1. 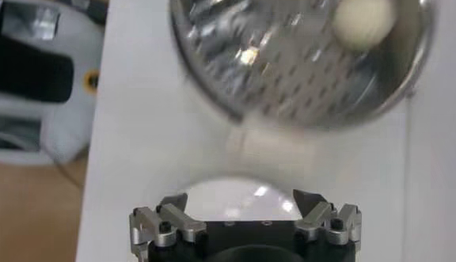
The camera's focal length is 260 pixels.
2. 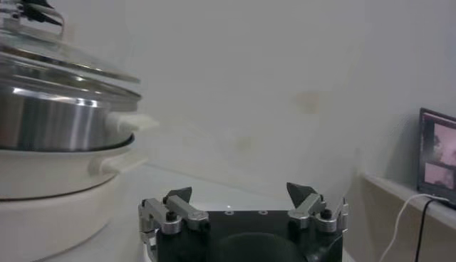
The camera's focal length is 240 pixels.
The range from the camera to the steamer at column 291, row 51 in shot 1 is 334 millimetres.
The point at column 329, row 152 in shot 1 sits 483 millimetres from the camera.
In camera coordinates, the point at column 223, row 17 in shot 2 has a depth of 659 millimetres.
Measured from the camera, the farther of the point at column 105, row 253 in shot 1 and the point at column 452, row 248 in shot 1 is the point at column 452, row 248 in shot 1.
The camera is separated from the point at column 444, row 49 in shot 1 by 540 millimetres.
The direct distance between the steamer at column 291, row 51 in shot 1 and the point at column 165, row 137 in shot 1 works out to 242 millimetres.
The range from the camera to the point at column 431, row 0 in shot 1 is 305 millimetres.
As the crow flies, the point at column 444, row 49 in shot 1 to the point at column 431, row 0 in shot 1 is 317 millimetres.
